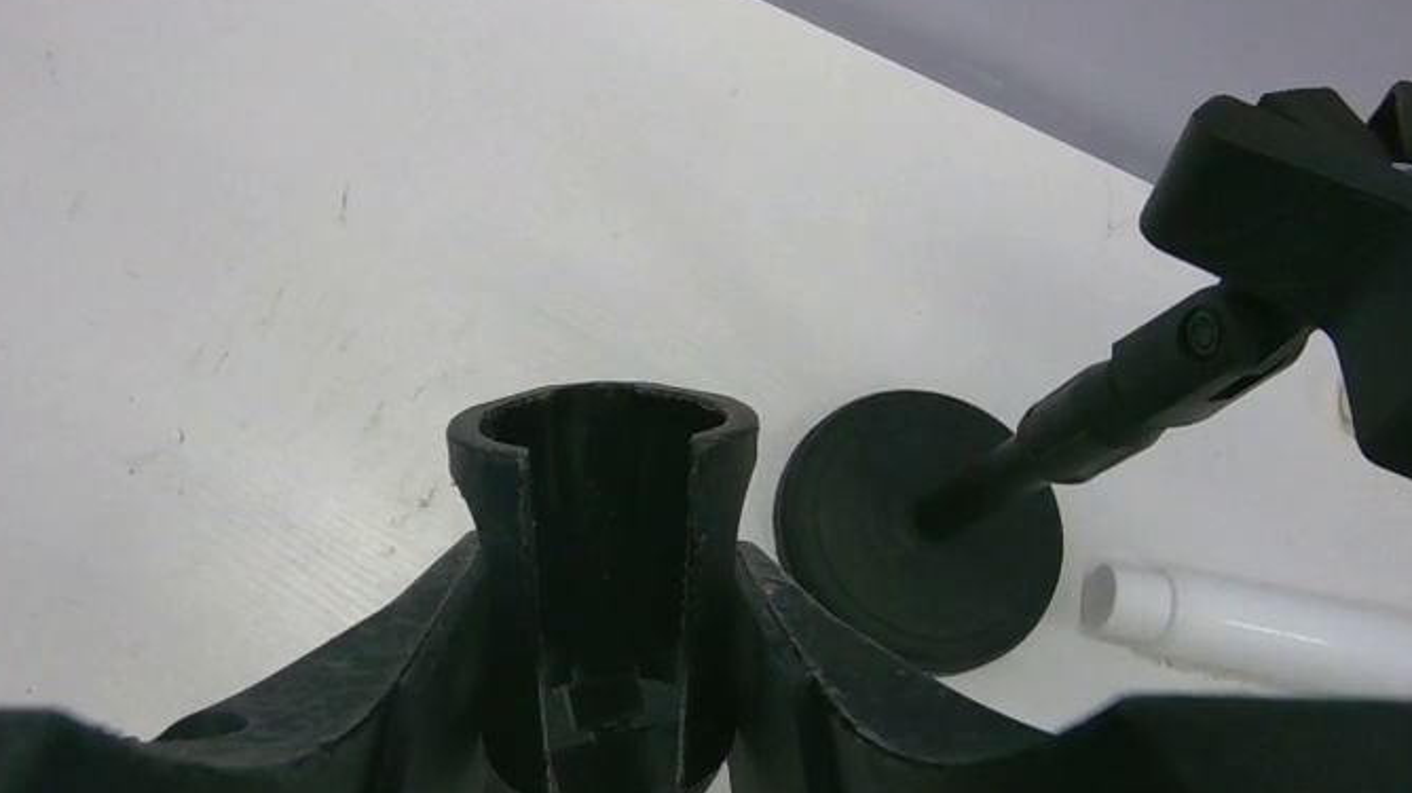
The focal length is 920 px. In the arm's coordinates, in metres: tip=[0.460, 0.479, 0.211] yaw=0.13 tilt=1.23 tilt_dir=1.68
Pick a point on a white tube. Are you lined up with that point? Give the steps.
White tube: at (1258, 633)
Going straight down, the gripper lands at: (608, 555)
Offset right in the picture ≈ 0.245 m
Offset up in the picture ≈ 0.015 m (measured parallel to the ground, though from here the point appears below the landing spot)
Picture right, in the arm's axes = (cos(yaw), sin(yaw)) = (cos(0.13), sin(0.13)) = (0.992, 0.130)
Picture up, in the arm's axes = (-sin(yaw), cos(yaw)) = (-0.130, 0.992)
Move = offset right * picture right + offset up * picture up = 0.245 * (0.992, 0.130) + 0.015 * (-0.130, 0.992) = (0.241, 0.047) m
Goal = tip + move = (0.460, 0.479) + (0.241, 0.047) = (0.701, 0.526) m
Length of the move = sqrt(0.241^2 + 0.047^2) = 0.246 m
Lined up (within 0.02 m)? 0.246 >= 0.02, so no
